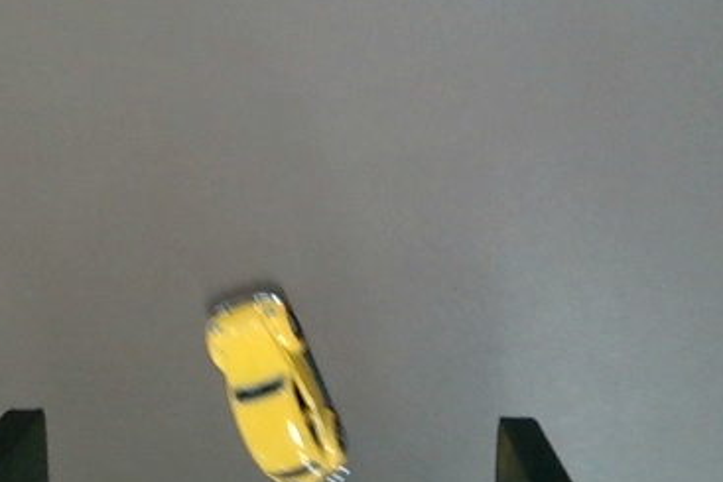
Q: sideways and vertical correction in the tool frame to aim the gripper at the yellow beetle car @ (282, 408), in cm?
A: It's 1.0 centimeters to the left and 7.9 centimeters down.
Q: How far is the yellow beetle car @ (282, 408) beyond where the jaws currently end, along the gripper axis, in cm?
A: About 21.9 centimeters, forward only.
